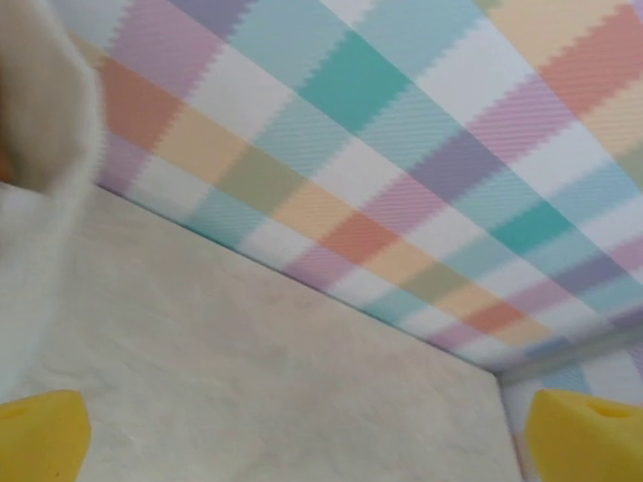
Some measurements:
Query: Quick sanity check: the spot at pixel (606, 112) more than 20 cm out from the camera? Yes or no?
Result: Yes
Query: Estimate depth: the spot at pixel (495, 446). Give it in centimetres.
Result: About 83.6 cm
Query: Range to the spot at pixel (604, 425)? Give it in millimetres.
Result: About 74 mm
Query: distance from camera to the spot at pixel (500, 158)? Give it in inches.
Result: About 21.3 in
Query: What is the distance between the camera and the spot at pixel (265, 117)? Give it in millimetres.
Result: About 494 mm
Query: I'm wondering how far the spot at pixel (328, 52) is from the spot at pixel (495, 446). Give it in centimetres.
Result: About 77.4 cm
